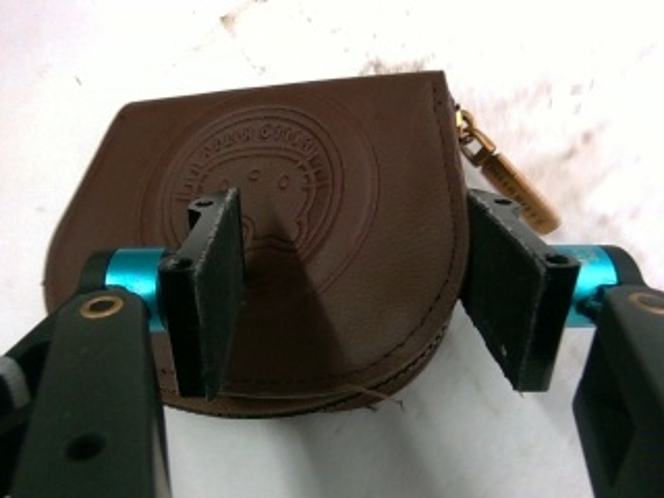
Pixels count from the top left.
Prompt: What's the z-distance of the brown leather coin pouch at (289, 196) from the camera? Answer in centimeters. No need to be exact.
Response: 10 cm from the camera.

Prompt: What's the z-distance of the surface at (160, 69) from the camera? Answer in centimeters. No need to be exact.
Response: 18 cm from the camera.

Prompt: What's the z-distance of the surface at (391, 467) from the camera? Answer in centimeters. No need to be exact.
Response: 10 cm from the camera.

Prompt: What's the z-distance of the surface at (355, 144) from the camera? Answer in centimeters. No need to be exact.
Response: 10 cm from the camera.

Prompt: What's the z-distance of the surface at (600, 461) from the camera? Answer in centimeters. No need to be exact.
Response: 7 cm from the camera.

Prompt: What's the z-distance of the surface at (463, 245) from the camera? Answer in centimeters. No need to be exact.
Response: 9 cm from the camera.

